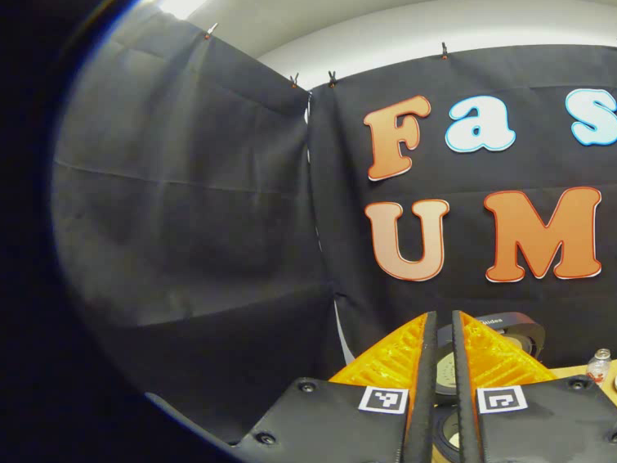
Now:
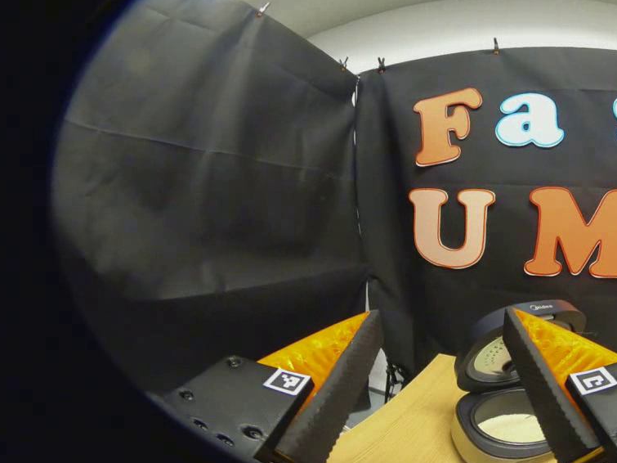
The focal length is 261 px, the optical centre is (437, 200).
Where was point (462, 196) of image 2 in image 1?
[417, 208]
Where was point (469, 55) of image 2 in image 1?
[418, 62]
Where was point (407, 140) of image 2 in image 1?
[359, 154]
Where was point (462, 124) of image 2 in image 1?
[412, 134]
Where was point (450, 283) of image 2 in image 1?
[415, 295]
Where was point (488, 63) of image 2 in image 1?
[436, 69]
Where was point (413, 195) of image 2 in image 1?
[369, 210]
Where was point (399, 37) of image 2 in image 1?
[350, 48]
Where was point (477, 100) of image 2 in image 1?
[426, 108]
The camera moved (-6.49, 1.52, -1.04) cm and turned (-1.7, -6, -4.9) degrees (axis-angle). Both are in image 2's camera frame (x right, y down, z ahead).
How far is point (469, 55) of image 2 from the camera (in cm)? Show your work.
In image 1: (418, 62)
Lens distortion: too large to triangulate
Estimated depth ≈ 92.2 cm
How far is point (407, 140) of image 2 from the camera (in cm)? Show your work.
In image 1: (359, 154)
Lens distortion: too large to triangulate
Estimated depth ≈ 99.2 cm
